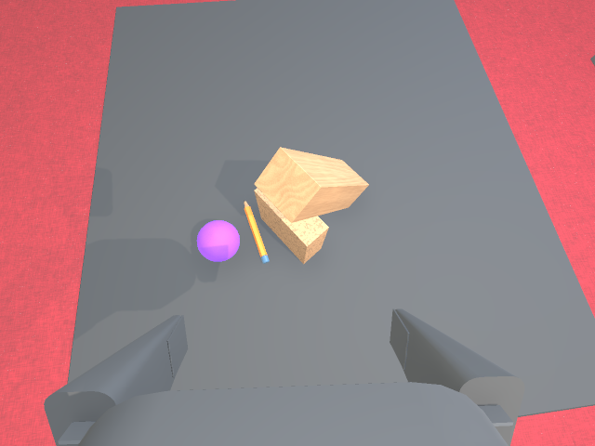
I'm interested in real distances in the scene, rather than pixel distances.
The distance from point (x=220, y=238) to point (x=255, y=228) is 7 centimetres.
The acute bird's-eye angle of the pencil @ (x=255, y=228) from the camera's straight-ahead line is 24 degrees.
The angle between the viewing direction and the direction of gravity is 20 degrees.
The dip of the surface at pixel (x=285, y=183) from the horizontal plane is 39 degrees.
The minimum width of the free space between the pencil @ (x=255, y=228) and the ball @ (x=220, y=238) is 2 centimetres.
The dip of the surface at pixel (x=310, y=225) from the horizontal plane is 0 degrees.
